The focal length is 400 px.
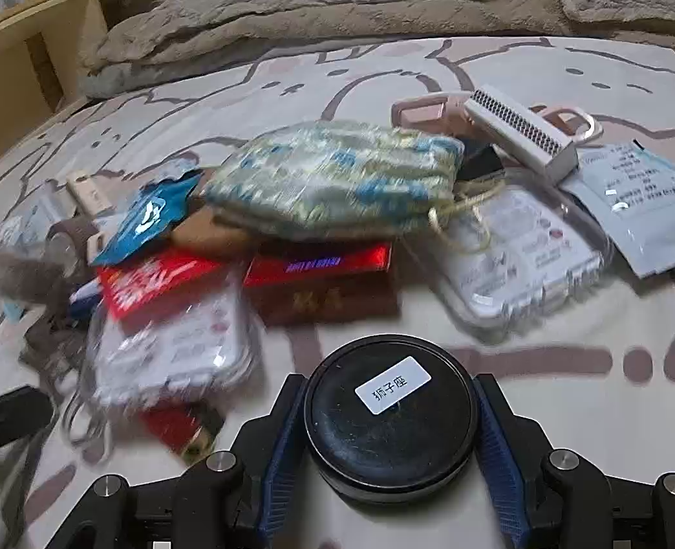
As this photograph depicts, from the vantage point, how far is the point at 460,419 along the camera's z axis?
0.311 ft

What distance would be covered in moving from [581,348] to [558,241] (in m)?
0.048

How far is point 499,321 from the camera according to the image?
5.09 inches

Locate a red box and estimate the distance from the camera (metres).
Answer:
[322, 268], 0.138 metres

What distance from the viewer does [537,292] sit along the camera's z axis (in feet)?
0.420

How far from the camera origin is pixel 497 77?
31.2cm

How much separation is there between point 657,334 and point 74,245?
30.0 centimetres

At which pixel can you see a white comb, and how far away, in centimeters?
[523, 136], 16.2 centimeters

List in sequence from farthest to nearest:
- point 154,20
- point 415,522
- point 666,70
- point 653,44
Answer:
point 154,20 → point 653,44 → point 666,70 → point 415,522

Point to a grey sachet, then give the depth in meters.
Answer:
[652,210], 0.128 meters

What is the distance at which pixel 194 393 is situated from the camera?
0.124 metres

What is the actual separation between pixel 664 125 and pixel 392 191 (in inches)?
10.07

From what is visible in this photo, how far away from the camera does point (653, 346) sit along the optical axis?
10.4cm

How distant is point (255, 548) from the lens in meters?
0.066

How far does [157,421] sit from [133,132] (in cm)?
45.4

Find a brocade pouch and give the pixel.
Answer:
(335, 181)

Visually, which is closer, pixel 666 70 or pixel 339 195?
pixel 339 195

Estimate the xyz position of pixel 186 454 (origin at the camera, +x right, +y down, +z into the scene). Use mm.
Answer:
(-53, 59, 119)

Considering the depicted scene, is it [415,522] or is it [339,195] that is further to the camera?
[339,195]

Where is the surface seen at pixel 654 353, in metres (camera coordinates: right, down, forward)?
(0.106, 0.027, 0.102)

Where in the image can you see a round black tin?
(390, 414)

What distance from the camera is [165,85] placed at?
25.62 inches
